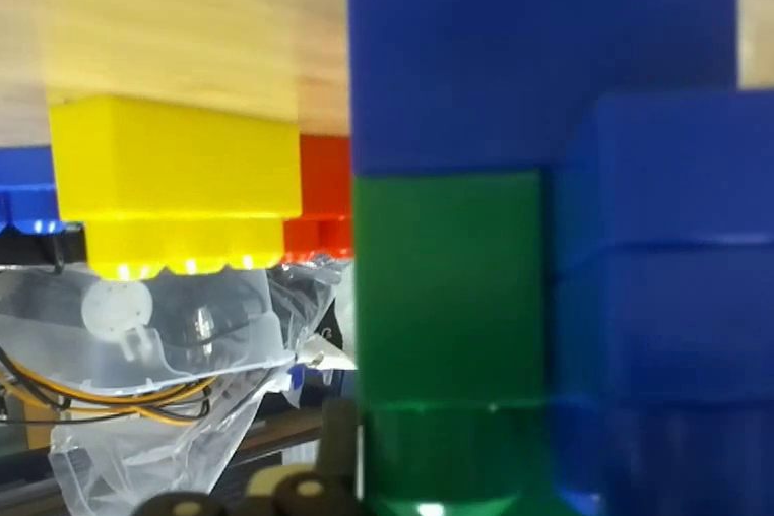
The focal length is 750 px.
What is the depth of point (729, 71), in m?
0.128
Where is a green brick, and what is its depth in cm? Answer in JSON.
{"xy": [448, 228], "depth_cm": 12.9}
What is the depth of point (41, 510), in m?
1.296
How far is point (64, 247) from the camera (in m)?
0.684
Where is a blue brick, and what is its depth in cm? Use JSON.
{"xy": [489, 55], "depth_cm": 12.6}
